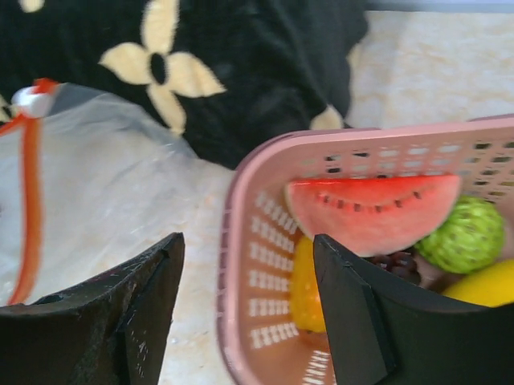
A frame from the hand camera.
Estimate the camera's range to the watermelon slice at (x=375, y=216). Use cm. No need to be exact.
about 29 centimetres
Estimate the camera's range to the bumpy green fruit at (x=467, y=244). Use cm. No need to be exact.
about 28 centimetres
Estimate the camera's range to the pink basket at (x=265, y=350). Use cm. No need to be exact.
about 24 centimetres
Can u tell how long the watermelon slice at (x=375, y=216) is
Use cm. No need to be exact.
about 14 centimetres
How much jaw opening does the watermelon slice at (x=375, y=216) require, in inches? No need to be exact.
about 3 inches
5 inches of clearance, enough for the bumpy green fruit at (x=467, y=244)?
yes
